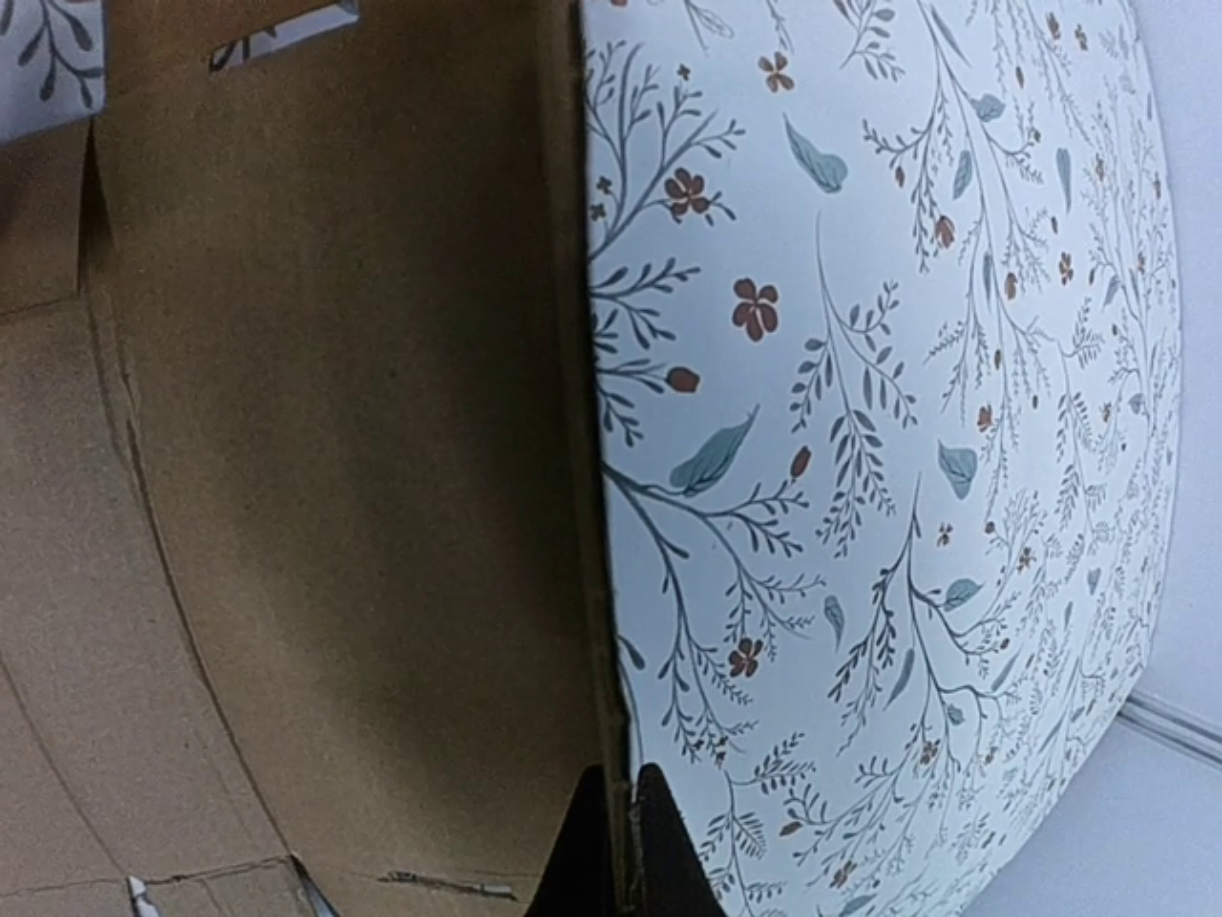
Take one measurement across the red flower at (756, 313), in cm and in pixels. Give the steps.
Actual size ≈ 1.4 cm
Opposite edges: (756, 289), (756, 341)
Apparent size = 341 - 289 = 52 px
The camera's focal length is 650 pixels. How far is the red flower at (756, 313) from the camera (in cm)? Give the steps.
Distance = focal length × actual size / apparent size = 650 × 1.4 / 52 = 17.5 cm
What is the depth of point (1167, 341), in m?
0.350
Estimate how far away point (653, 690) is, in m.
0.178
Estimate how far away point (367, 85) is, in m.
0.102
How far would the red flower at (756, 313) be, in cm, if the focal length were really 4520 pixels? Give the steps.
Distance = focal length × actual size / apparent size = 4520 × 1.4 / 52 = 121.7 cm
